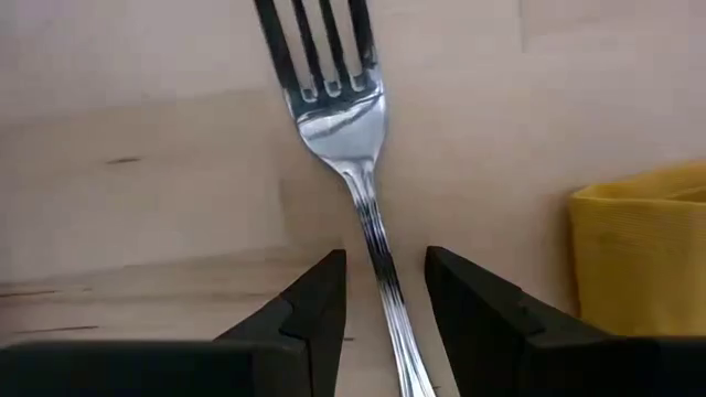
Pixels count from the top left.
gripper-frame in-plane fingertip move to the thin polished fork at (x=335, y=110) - 1.6 centimetres left; 4.4 centimetres up
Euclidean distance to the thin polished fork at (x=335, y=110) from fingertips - 4.9 centimetres
